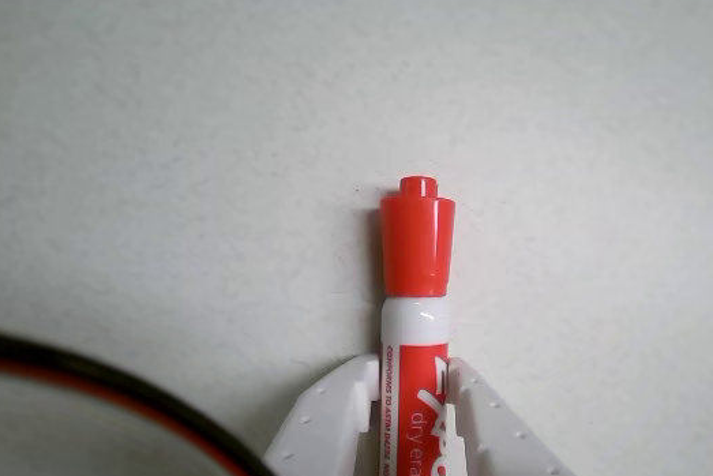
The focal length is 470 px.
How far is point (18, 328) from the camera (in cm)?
11.5
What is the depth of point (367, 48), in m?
0.123
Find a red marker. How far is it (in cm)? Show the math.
Pixel: (419, 238)
Edge pixels: (382, 385), (445, 385)
Size in pixels = 445 - 382 = 63 px
Actual size ≈ 1.7 cm
Distance = focal length * actual size / size in pixels = 470 * 1.7 / 63 = 12.7 cm
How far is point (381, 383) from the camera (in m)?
0.136
